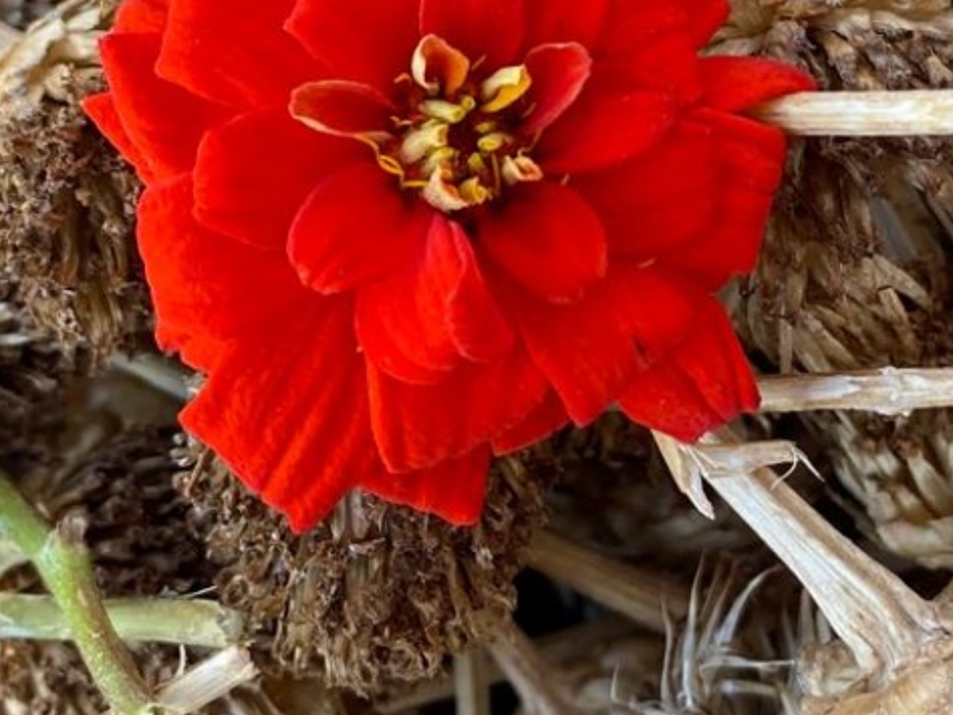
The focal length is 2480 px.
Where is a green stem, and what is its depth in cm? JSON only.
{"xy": [5, 607], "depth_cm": 20.1}
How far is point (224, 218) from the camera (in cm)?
16.2
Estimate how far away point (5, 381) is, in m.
0.215
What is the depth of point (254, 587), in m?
0.190
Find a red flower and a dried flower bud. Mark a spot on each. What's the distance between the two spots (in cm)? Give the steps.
Red flower: pixel (434, 174), depth ≈ 16.6 cm
Dried flower bud: pixel (55, 180), depth ≈ 18.5 cm
Difference in the image plane ≈ 2.9 cm
Depth difference = 18.5 - 16.6 = 1.9 cm
Distance = √(difference in the image plane² + depth difference²) = √(2.9² + 1.9²) = 3.5 cm
